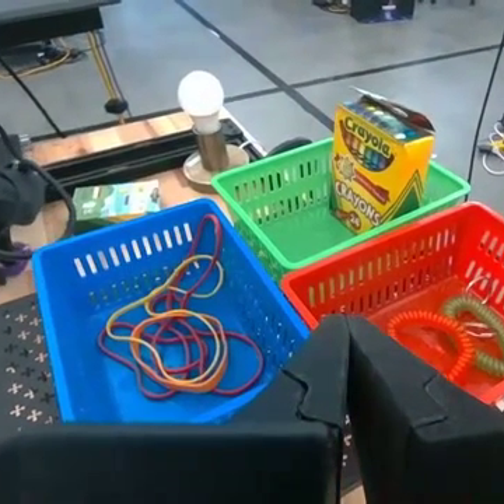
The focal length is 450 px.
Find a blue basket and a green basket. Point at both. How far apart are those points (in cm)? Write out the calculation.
Blue basket: pixel (102, 268), depth ≈ 28.5 cm
Green basket: pixel (276, 191), depth ≈ 35.5 cm
Difference in the image plane ≈ 12.0 cm
Depth difference = 35.5 - 28.5 = 7.0 cm
Total distance = sqrt(difference in the image plane^2 + depth difference^2) = sqrt(12.0^2 + 7.0^2) = 13.9 cm
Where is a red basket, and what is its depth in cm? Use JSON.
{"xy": [459, 249], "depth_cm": 31.6}
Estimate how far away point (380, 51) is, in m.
3.54
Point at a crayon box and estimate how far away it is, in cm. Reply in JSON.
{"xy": [382, 132], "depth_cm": 28.7}
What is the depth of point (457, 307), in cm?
29.0
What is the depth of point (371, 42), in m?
3.68
